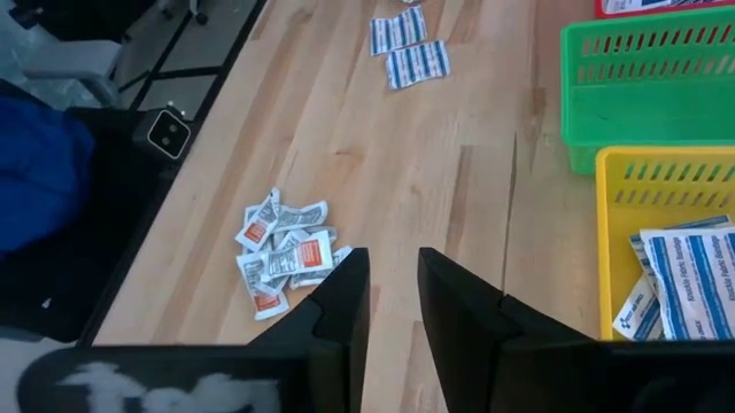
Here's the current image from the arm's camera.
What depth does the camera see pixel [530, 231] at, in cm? 27.7
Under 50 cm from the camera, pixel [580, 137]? yep
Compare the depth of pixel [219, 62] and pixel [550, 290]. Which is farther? pixel [219, 62]
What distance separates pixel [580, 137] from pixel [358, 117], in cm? 20.2
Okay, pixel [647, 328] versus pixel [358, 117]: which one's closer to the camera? pixel [647, 328]
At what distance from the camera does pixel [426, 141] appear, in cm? 34.4
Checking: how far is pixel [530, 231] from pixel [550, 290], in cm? 4.6
